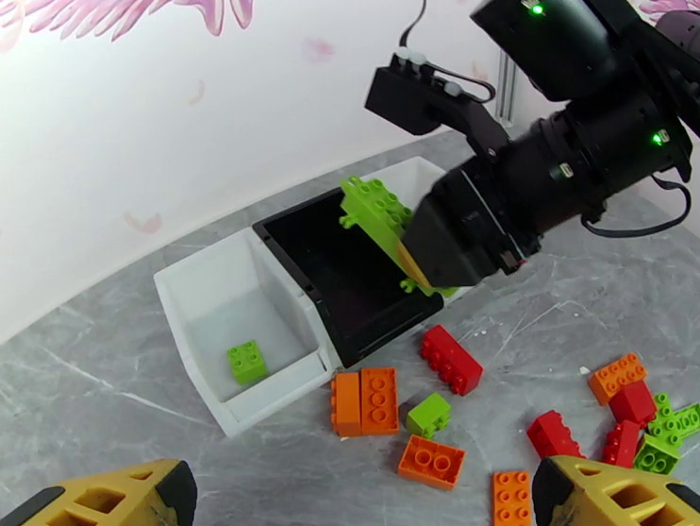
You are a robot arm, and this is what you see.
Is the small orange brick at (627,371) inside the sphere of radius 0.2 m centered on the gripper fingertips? No
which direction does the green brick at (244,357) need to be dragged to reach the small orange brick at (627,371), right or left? right
